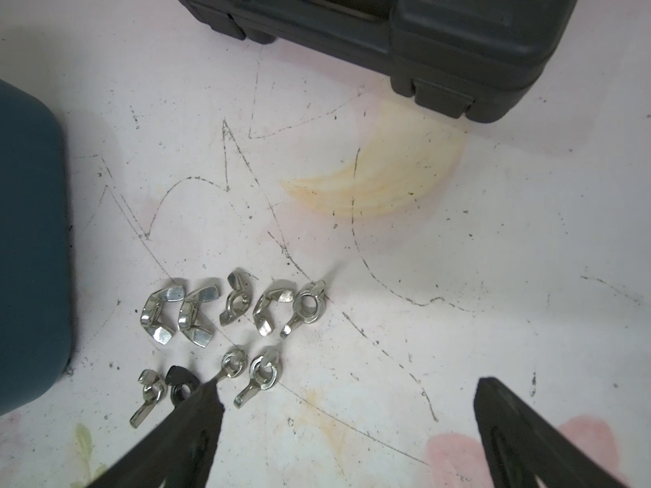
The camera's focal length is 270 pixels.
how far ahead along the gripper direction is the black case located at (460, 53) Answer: 7.8 centimetres
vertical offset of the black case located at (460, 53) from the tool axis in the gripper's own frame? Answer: 10.2 centimetres up
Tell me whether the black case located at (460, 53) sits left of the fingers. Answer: No
